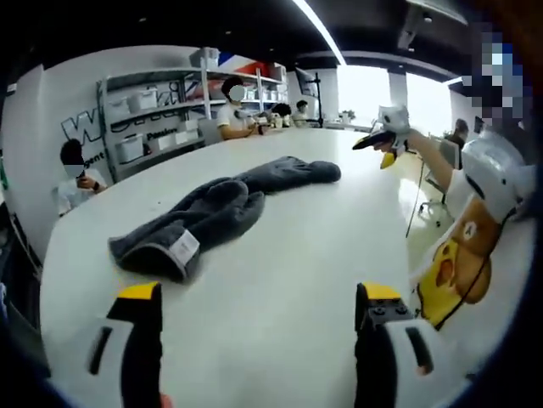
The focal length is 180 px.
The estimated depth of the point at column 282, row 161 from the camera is 578 mm.
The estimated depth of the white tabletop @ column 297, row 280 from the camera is 219 mm.
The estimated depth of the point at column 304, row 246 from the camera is 276 mm.
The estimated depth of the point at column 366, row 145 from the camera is 444 mm.
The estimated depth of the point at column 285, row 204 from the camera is 400 mm.
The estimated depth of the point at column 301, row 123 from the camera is 2072 mm.
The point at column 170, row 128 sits 2517 mm from the camera.
